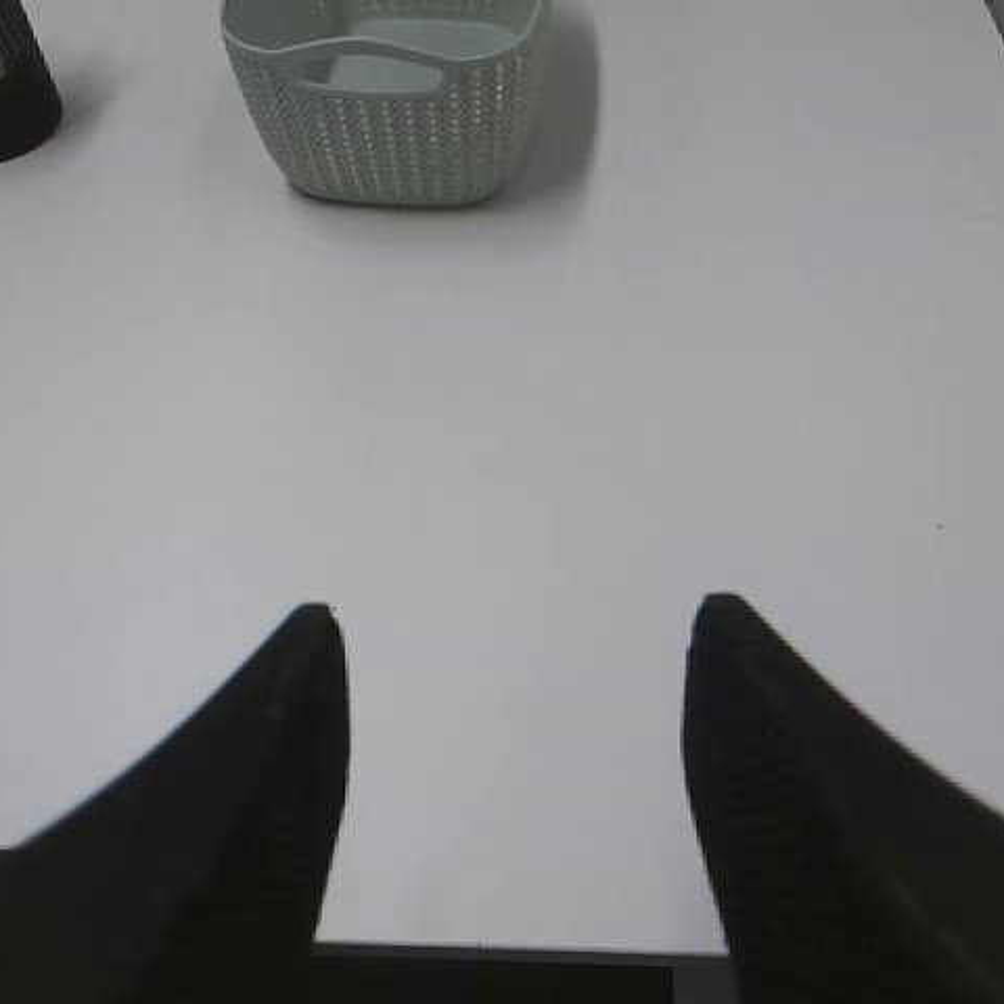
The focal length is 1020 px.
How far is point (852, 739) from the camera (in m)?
0.087
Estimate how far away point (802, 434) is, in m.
0.428
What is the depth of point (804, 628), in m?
0.372
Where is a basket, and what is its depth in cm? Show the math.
Pixel: (385, 103)
Edges: (247, 102), (538, 102)
Span in pixels = 538 - 247 = 291 px
Actual span ≈ 13.7 cm
Depth = focal length · actual span / span in pixels = 1020 · 13.7 / 291 = 48.0 cm
